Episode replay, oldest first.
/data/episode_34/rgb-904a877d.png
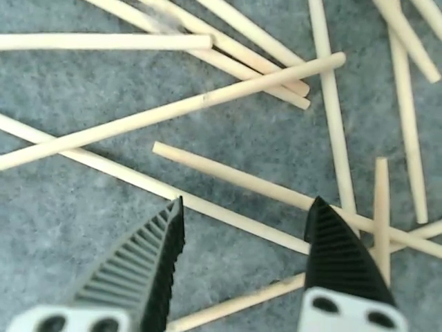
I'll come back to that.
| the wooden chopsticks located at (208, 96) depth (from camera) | 14cm |
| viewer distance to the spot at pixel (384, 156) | 15cm |
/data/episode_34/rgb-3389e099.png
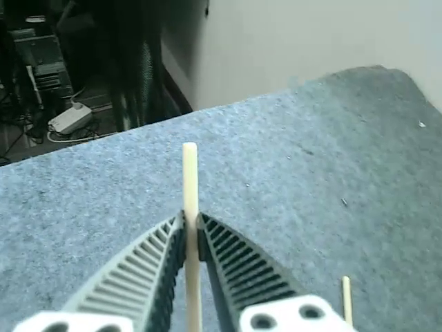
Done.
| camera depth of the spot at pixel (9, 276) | 26cm |
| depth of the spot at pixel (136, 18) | 81cm |
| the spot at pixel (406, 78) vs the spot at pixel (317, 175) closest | the spot at pixel (317, 175) |
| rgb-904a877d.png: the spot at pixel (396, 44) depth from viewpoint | 15cm |
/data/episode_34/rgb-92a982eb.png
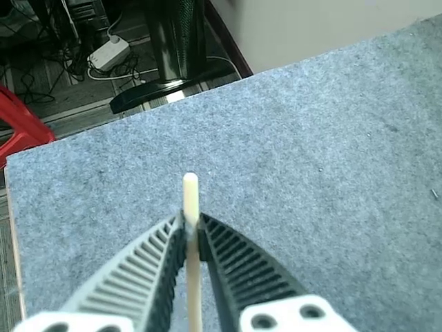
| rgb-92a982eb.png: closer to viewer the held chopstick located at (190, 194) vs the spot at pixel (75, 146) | the held chopstick located at (190, 194) |
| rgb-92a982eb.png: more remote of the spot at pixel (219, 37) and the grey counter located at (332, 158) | the spot at pixel (219, 37) |
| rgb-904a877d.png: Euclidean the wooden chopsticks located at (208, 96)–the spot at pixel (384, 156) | 9cm |
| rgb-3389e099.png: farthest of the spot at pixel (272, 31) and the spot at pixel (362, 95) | the spot at pixel (272, 31) |
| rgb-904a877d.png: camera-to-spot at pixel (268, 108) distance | 15cm |
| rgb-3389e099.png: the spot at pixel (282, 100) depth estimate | 43cm |
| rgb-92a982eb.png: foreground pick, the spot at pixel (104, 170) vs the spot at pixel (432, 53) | the spot at pixel (104, 170) |
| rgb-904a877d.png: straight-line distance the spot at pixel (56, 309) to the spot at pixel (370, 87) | 15cm |
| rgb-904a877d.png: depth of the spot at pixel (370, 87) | 15cm |
